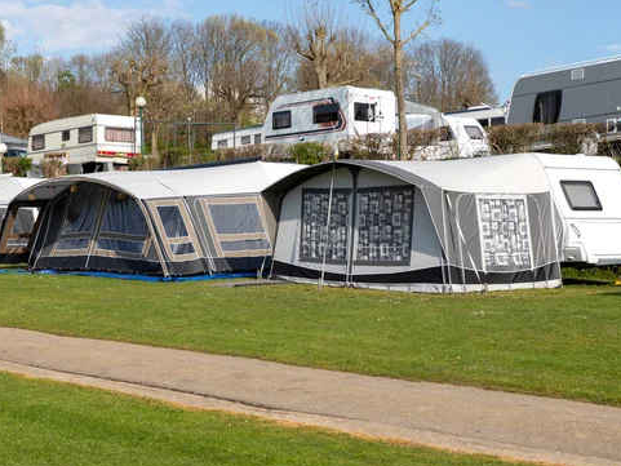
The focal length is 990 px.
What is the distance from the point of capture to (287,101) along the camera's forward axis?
31.7 meters

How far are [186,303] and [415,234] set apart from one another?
4.30 m

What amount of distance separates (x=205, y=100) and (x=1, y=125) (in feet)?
42.7

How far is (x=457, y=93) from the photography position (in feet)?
216

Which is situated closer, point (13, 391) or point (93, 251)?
point (13, 391)

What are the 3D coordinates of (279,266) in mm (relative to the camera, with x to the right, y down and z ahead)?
(-625, 676, 19903)

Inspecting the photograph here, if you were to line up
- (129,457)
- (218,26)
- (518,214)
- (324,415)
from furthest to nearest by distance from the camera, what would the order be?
1. (218,26)
2. (518,214)
3. (324,415)
4. (129,457)

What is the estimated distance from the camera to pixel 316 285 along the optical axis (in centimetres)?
1848

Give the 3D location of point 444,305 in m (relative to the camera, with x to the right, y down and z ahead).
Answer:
(1.97, 1.06, 14.52)

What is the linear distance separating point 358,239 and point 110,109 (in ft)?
180

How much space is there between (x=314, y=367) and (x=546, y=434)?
3295 mm

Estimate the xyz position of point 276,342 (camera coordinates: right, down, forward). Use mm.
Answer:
(-380, 1240, 11168)

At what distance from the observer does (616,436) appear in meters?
6.90

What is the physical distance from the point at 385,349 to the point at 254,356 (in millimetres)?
1421

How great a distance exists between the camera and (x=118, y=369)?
32.5ft

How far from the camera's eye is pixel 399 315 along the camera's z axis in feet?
44.1

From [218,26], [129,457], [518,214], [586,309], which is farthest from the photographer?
[218,26]

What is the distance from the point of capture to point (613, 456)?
21.1 ft

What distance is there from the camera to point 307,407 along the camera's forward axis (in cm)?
808

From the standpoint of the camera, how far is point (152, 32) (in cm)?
6721

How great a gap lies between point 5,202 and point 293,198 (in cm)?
1218

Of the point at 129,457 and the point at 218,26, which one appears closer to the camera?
the point at 129,457

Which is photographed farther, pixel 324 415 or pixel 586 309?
pixel 586 309
